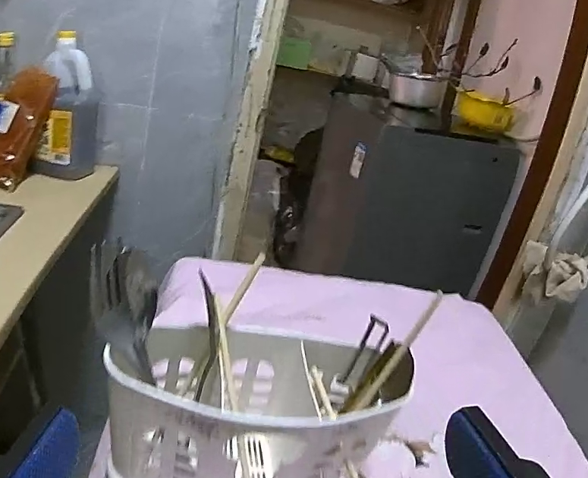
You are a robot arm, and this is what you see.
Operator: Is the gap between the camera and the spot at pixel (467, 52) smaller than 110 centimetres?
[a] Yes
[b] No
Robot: [b]
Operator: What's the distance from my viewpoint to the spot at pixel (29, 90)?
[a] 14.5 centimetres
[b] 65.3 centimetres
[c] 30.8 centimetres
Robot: [b]
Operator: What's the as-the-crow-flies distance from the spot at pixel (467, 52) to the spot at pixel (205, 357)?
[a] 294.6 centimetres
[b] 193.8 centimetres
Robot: [b]
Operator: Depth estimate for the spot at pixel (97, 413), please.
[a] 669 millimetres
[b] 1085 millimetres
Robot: [b]
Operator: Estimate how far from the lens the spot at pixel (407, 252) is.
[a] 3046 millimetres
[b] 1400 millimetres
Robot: [b]
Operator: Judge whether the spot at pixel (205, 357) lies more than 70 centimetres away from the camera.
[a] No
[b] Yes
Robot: [a]
